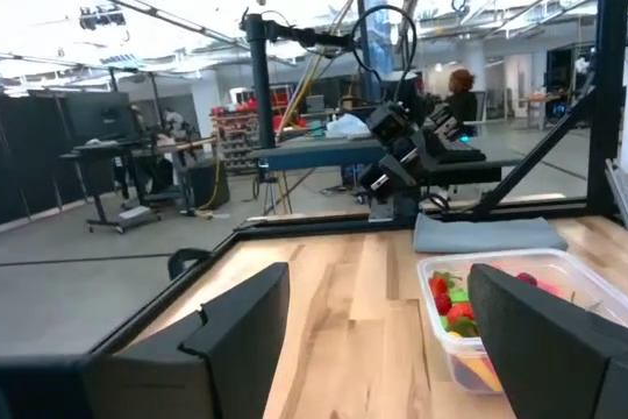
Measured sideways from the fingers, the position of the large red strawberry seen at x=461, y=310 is 10 cm to the right.
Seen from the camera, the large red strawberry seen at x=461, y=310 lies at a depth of 38 cm.
